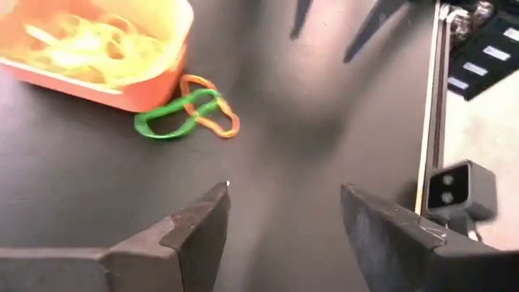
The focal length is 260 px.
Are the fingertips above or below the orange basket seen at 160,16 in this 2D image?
Below
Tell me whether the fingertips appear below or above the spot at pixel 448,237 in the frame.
Above
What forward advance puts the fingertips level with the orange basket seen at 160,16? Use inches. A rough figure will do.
~7 inches
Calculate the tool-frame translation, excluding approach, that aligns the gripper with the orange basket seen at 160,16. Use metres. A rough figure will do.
Left by 0.10 metres, up by 0.09 metres
